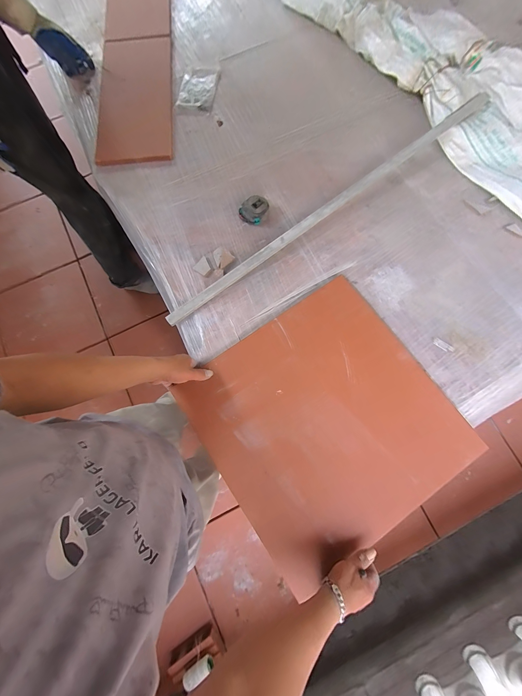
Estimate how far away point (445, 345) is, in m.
0.620
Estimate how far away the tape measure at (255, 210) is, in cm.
70.2
